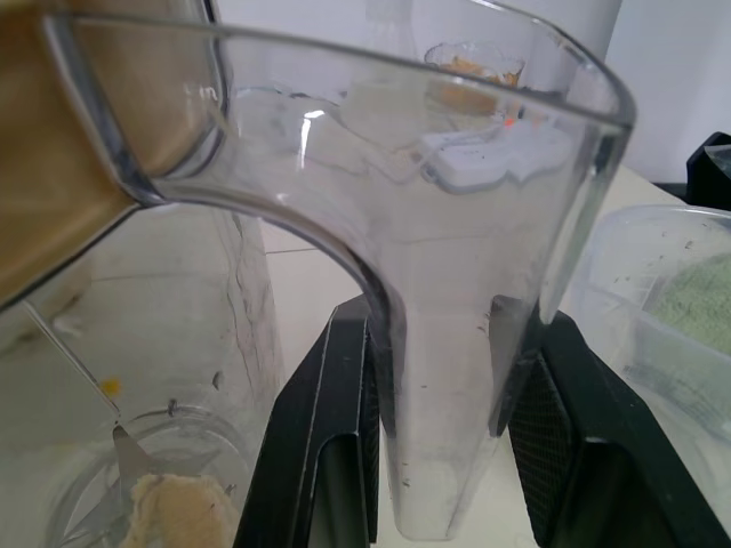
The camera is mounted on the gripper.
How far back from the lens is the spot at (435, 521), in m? 0.096
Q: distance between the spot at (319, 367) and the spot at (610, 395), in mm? 42
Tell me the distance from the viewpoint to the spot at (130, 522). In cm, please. 13.4
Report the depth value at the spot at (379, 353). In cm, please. 7.2
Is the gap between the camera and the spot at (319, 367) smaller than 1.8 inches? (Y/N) N
